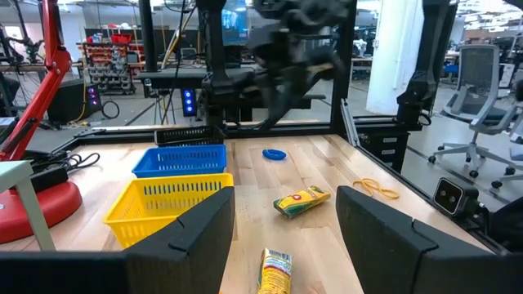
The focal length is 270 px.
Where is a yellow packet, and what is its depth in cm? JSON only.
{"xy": [276, 260], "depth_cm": 28.7}
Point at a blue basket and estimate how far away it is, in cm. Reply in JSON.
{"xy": [166, 162], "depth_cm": 53.1}
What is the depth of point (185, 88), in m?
1.167
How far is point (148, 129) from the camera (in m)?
0.795
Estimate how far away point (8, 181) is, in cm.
19.8
